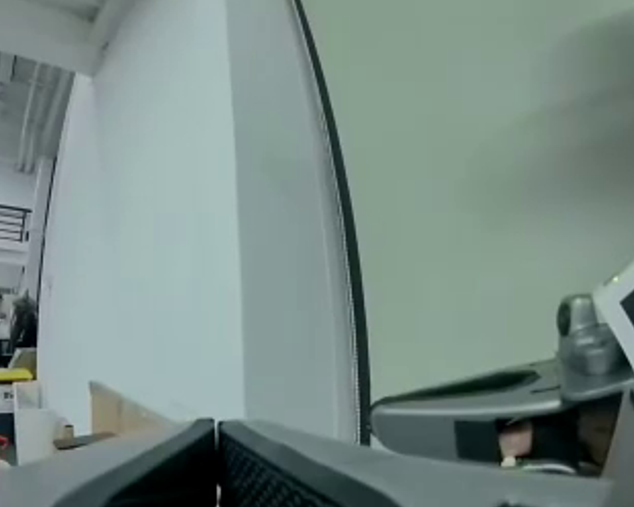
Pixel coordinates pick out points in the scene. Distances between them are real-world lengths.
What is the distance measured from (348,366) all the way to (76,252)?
113.7 cm

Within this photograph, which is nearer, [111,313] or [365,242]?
[365,242]

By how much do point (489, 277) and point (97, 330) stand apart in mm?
905

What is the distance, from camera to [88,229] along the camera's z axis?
35.18 inches

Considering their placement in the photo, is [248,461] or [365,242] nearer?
[248,461]

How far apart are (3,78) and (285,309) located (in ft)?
19.100

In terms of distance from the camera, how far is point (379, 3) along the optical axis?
0.573 metres

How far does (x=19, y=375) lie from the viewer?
1.504 metres

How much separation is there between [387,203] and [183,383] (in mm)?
426

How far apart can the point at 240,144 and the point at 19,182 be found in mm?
6730

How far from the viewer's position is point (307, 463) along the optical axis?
7.5cm

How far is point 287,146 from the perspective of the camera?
0.495 meters

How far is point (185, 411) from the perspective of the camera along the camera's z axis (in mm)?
380

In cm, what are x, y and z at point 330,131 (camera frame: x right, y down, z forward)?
(3.3, -23.6, 60.0)

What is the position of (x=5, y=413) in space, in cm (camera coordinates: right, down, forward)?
(-211.8, 117.1, 126.7)

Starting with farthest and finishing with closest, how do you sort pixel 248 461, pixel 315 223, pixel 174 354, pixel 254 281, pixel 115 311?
pixel 115 311, pixel 315 223, pixel 174 354, pixel 254 281, pixel 248 461

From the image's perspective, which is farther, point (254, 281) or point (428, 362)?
point (428, 362)

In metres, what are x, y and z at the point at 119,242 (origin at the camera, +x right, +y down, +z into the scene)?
(-0.481, -0.034, 0.655)

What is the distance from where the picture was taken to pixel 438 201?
1.558 ft

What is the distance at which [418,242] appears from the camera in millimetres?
484

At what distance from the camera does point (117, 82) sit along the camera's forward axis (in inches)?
37.73

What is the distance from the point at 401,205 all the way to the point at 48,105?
5773 mm

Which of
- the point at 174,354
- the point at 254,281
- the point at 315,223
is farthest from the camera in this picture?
the point at 315,223
